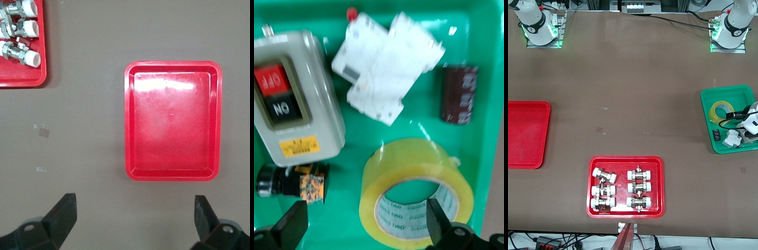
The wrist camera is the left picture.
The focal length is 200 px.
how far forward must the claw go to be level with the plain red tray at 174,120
17 in
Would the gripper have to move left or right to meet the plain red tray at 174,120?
Right
